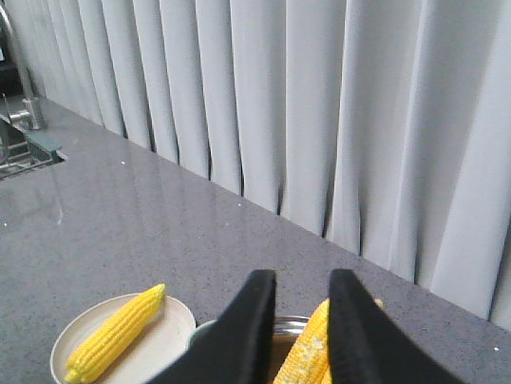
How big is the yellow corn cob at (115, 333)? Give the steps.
Physical size ~ 18.7 cm
Opposite edges: (68, 382), (164, 285)
Size in pixels = sqrt((164 - 68)**2 + (382 - 285)**2) = 136 px
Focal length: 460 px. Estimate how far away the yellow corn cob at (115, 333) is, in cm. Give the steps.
Distance from the camera = focal length * physical size / size in pixels = 460 * 18.7 / 136 = 63.2 cm
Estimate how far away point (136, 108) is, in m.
1.287
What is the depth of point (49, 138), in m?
1.425
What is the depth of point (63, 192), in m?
1.122
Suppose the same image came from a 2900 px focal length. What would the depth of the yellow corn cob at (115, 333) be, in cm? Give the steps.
Distance from the camera = focal length * physical size / size in pixels = 2900 * 18.7 / 136 = 398.8 cm
